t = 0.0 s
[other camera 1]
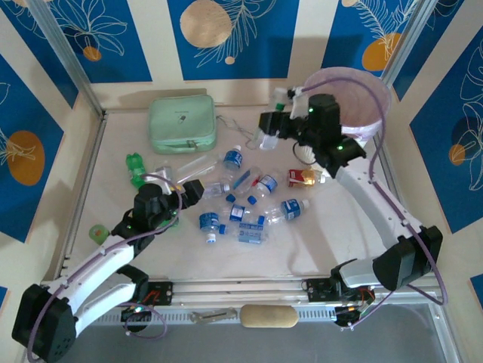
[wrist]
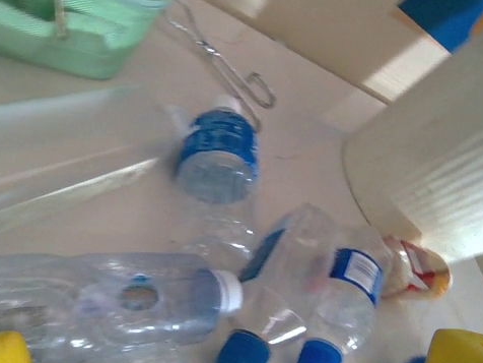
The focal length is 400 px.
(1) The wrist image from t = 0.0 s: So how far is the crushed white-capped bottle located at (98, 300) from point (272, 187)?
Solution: distance from the crushed white-capped bottle located at (98, 300) to point (272, 187) is roughly 25.2 cm
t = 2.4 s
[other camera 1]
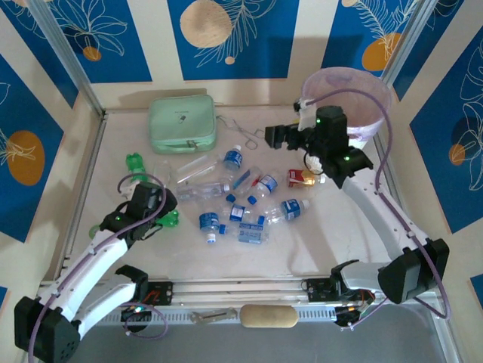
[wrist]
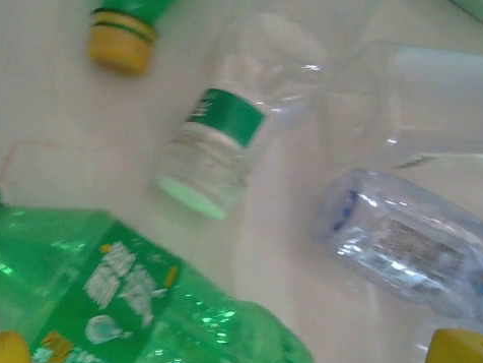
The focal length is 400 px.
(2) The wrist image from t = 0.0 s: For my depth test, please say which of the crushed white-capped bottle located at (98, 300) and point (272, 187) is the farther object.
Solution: Of the crushed white-capped bottle located at (98, 300) and point (272, 187), the one with the larger depth is point (272, 187).
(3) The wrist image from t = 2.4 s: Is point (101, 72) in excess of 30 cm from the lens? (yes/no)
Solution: No.
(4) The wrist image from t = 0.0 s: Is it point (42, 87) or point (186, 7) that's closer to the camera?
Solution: Between point (42, 87) and point (186, 7), the lens is nearest to point (42, 87).
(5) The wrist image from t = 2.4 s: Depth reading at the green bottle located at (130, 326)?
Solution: From the look of it, the green bottle located at (130, 326) is 12.5 cm from the camera.
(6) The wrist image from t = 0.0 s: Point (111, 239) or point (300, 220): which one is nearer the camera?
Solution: Of point (111, 239) and point (300, 220), the camera is closer to point (111, 239).
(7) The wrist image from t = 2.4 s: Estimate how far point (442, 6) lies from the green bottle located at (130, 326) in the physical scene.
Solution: A string stretched from the green bottle located at (130, 326) to point (442, 6) would measure 30.1 cm.
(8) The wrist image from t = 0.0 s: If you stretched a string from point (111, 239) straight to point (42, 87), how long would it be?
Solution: The actual distance between point (111, 239) and point (42, 87) is close to 12.7 cm.
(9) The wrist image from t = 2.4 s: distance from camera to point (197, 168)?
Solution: From the lens, point (197, 168) is about 17.2 cm away.
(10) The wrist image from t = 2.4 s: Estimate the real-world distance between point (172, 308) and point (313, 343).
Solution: From point (172, 308) to point (313, 343) it is 10.5 cm.
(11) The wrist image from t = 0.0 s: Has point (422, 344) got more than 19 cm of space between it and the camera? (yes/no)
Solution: Yes.
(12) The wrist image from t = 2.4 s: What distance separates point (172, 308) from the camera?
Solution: Point (172, 308) lies at roughly 13.4 cm from the camera.
